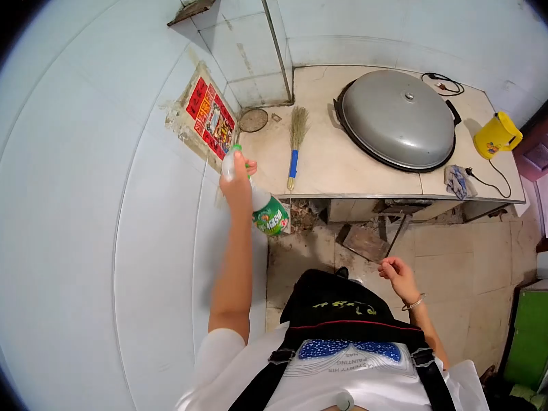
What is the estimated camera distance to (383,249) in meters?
1.167

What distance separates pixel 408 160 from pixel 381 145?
12.0 centimetres

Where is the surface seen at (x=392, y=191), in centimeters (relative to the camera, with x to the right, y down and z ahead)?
(45.2, -5.8, 71.9)

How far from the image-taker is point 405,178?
703mm

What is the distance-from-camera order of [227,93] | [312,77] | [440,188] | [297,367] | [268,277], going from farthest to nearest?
[268,277] → [312,77] → [227,93] → [440,188] → [297,367]

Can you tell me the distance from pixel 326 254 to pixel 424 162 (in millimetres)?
890

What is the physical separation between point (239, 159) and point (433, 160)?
29.45 inches

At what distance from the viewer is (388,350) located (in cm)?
20.1

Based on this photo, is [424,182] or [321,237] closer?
[424,182]

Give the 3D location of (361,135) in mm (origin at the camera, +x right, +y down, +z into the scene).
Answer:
(348, -287, 769)

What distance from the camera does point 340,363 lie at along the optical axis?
0.200m

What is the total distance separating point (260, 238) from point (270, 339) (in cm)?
122.1

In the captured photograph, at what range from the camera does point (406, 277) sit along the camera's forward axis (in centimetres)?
37.4

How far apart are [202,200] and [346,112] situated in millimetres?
692

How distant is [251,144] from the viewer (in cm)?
93.2

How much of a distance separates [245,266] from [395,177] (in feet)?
2.158

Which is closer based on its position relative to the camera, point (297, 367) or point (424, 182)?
point (297, 367)

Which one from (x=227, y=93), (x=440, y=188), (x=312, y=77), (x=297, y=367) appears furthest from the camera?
(x=312, y=77)

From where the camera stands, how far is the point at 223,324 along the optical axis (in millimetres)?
322

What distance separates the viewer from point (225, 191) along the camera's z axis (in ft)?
1.304

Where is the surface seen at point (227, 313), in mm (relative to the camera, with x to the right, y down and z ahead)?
(-86, 188, 333)

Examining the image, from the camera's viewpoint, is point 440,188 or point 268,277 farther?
point 268,277

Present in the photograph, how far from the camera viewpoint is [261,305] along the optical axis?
1385mm
